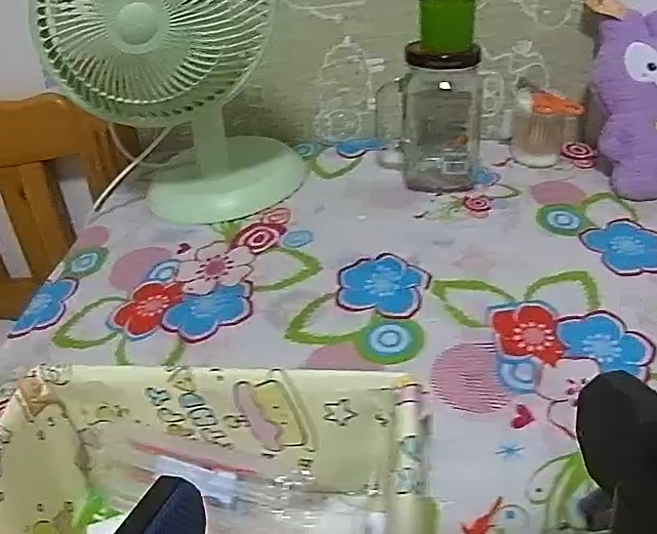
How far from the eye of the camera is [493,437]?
0.334m

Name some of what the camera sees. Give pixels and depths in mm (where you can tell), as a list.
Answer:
- clear plastic bag [267, 487]
- yellow fabric box [209, 409]: 272 mm

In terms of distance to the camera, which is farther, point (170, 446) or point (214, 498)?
point (170, 446)

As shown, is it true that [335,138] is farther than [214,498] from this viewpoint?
Yes

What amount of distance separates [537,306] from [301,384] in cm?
24.0

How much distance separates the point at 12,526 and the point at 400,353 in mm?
269

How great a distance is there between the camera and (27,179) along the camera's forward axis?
76.2cm

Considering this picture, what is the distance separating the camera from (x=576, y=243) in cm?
49.2

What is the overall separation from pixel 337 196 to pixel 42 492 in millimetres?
411

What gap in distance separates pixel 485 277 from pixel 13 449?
35.9cm

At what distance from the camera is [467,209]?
0.554 meters

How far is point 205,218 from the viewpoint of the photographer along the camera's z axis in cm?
58.4

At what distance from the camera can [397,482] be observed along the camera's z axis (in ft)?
0.681

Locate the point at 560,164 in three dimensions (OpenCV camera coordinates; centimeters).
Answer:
(25.3, -11.7, 62.4)

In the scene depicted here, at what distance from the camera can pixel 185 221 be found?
59.0 centimetres

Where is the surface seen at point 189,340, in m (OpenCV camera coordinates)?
(-0.105, 0.053, 0.441)

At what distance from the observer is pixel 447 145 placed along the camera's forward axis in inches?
21.96
